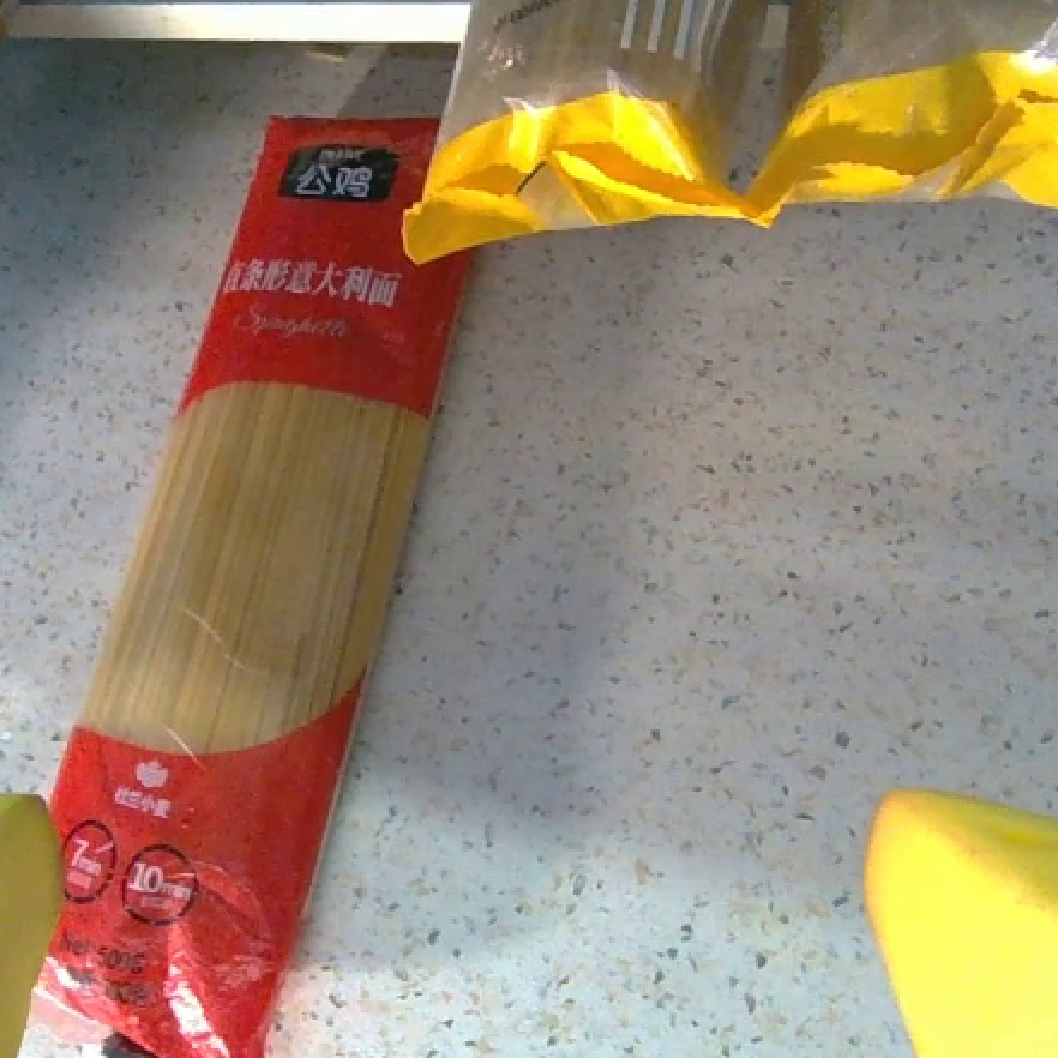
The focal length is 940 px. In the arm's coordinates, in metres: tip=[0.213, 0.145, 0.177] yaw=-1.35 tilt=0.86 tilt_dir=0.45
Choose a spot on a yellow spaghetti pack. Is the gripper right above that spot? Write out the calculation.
Yellow spaghetti pack: pixel (972, 44)
Going straight down, the gripper lands at: (621, 847)
Error right in the image ≈ 0.087 m
Error up in the image ≈ 0.144 m
Image right, in the arm's axes = (cos(yaw), sin(yaw)) = (cos(-1.35), sin(-1.35)) = (0.219, -0.976)
Image up, in the arm's axes = (-sin(yaw), cos(yaw)) = (0.976, 0.219)
Move = error right * image right + error up * image up = 0.087 * (0.219, -0.976) + 0.144 * (0.976, 0.219) = (0.160, -0.053) m
Target = tip + move = (0.213, 0.145) + (0.160, -0.053) = (0.373, 0.092) m
Length of the move = sqrt(0.160^2 + (-0.053)^2) = 0.169 m
Lined up (within 0.02 m)? 0.169 >= 0.02, so no
